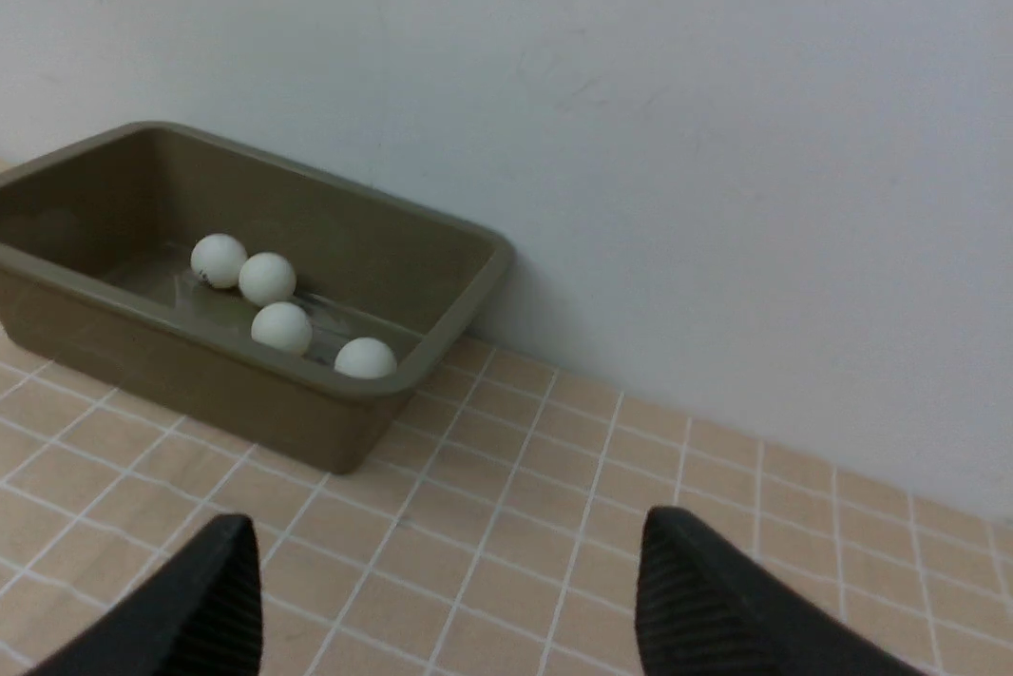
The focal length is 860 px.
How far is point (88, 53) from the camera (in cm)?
66.5
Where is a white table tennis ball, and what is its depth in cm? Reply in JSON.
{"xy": [288, 313], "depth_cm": 56.3}
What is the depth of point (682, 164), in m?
0.537
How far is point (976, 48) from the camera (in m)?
0.450
